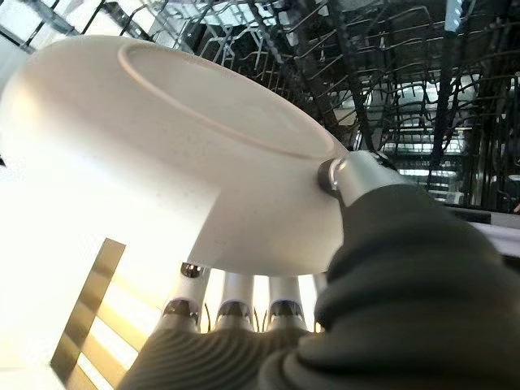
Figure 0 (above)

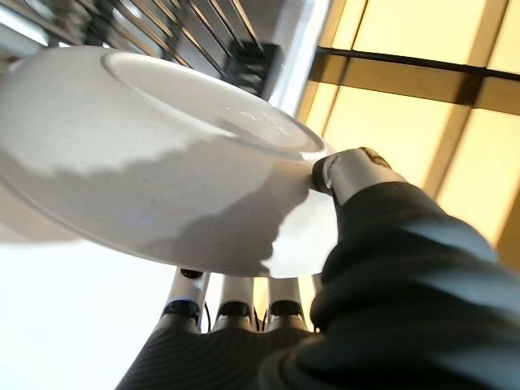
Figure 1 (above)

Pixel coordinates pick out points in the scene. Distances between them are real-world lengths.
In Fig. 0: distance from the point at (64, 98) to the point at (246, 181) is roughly 7 centimetres
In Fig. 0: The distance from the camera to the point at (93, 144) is 8 centimetres.
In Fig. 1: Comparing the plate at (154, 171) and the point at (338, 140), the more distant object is the point at (338, 140).
